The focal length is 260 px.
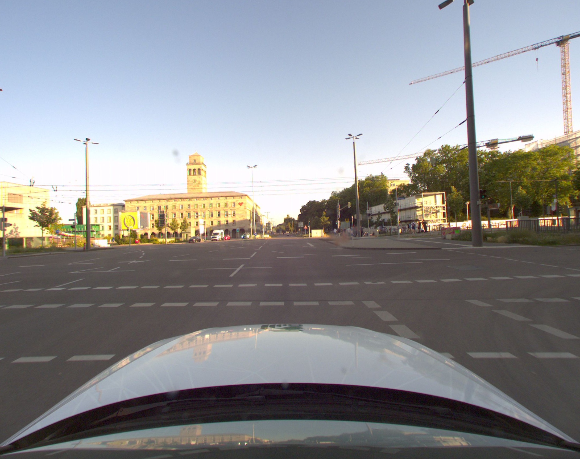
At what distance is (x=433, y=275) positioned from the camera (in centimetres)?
792

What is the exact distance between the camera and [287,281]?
7593 mm

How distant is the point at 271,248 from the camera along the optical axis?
19.6 metres

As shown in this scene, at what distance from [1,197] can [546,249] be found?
254 ft

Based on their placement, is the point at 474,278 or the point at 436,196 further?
the point at 436,196

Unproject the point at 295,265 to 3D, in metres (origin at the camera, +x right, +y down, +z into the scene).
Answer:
(0.19, 1.46, 10.61)

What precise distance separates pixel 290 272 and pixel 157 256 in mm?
12194

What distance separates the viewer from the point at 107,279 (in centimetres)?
851

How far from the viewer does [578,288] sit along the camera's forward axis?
6137mm

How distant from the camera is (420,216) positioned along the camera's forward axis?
194 ft

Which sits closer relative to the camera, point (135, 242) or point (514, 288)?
point (514, 288)

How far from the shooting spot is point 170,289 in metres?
6.80

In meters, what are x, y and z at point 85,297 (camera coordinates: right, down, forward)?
(-5.03, 1.65, 6.11)

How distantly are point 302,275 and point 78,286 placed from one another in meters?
6.85

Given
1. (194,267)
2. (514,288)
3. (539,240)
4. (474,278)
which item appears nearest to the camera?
(514,288)

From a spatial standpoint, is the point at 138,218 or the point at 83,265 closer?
the point at 83,265

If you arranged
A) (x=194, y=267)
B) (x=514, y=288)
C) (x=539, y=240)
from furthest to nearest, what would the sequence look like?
(x=539, y=240), (x=194, y=267), (x=514, y=288)

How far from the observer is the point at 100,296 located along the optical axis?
6.19m

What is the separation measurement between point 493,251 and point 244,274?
1214 centimetres

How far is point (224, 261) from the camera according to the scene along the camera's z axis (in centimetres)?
1275

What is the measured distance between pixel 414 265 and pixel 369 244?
29.5ft

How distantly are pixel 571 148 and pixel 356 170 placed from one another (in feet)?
177

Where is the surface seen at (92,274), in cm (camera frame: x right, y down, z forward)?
(-761, 172, 958)
